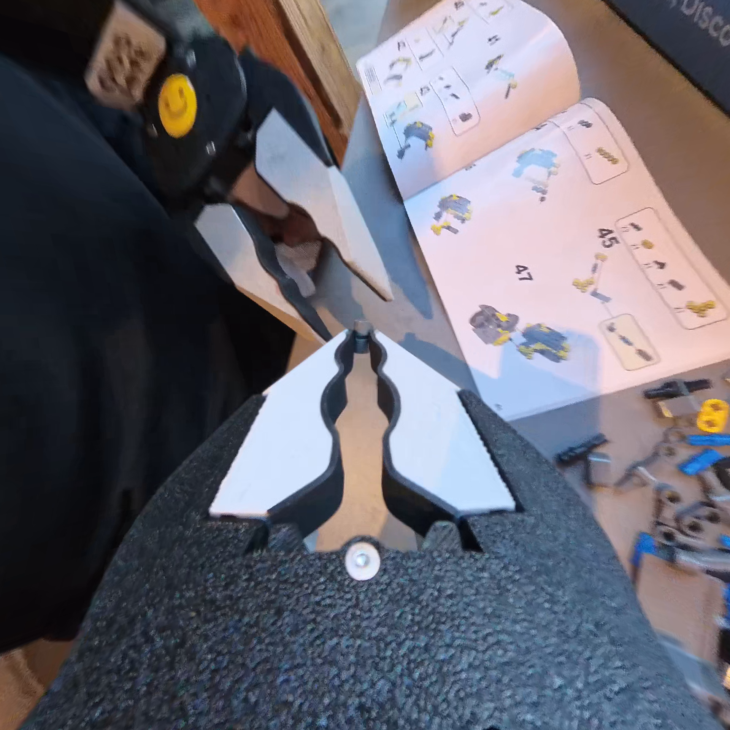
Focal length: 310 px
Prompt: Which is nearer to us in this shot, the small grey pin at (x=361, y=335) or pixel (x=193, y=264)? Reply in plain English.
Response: The small grey pin at (x=361, y=335) is closest.

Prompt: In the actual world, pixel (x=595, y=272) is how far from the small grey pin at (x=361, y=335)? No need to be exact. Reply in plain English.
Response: They're about 142 mm apart.

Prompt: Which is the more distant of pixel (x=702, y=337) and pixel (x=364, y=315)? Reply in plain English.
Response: It's pixel (x=364, y=315).

